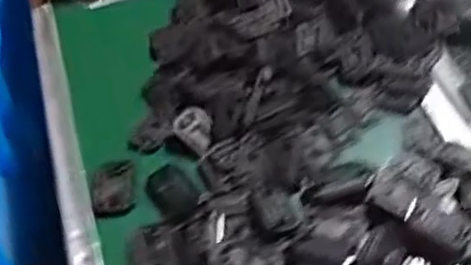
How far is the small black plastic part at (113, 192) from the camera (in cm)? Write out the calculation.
Edges: (113, 161), (113, 217)
Actual span ≈ 3.7 cm
Apparent span = 217 - 161 = 56 px
Focal length ≈ 650 px
Distance from the camera = focal length × actual span / apparent span = 650 × 3.7 / 56 = 42.9 cm
